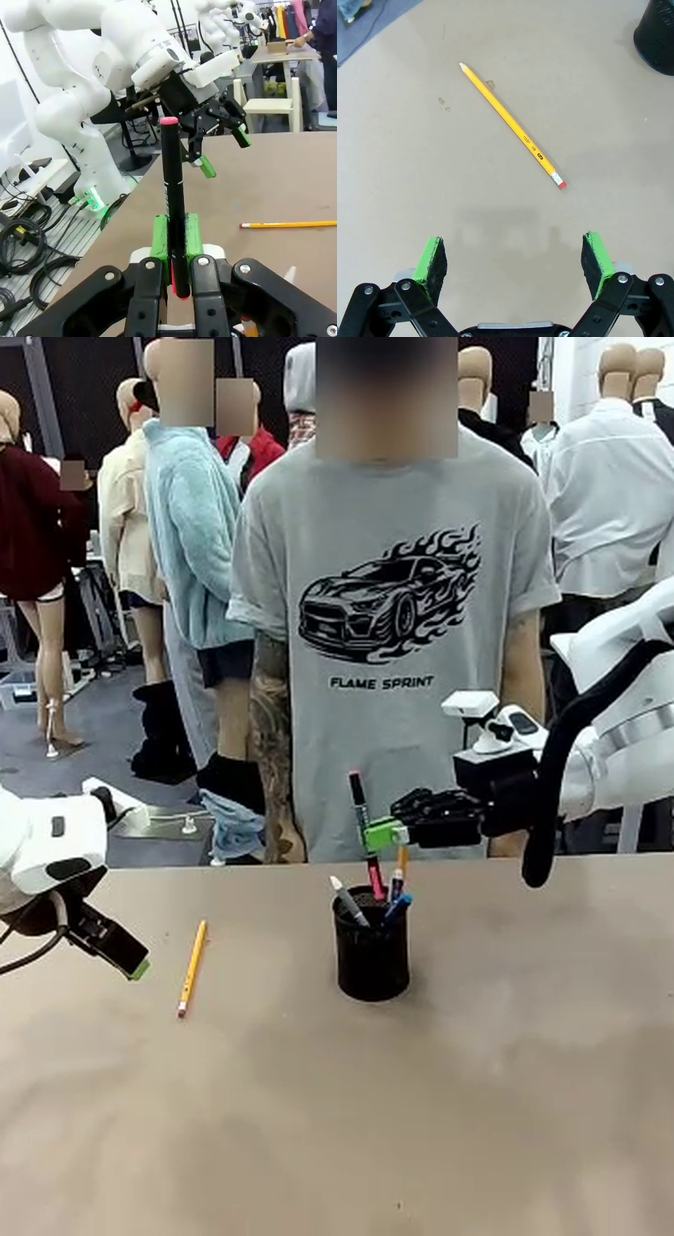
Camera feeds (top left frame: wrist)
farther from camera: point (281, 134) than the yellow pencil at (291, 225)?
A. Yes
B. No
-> A
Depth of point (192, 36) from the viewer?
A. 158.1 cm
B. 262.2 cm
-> B
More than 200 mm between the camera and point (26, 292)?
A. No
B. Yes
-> B
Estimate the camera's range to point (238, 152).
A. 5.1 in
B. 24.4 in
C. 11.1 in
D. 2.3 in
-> B
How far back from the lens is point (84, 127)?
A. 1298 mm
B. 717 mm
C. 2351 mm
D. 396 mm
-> B
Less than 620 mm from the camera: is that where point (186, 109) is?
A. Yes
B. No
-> A
